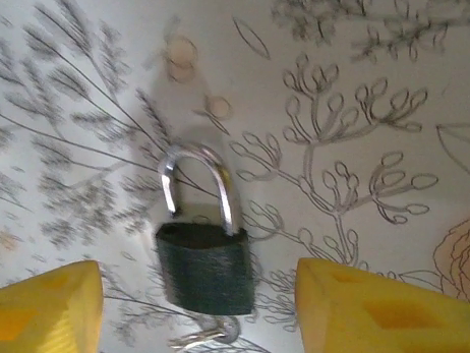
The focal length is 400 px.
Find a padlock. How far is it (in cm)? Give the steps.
Position in the image: (206, 265)
Endpoints: (189, 143), (211, 313)
Size in the image = sqrt((211 - 189)**2 + (313 - 143)**2) = 171 px
True size ~ 5.7 cm
Depth = focal length * true size / size in the image = 400 * 5.7 / 171 = 13.3 cm
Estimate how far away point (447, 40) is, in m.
0.091
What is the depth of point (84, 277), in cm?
8.1
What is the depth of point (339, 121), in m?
0.107
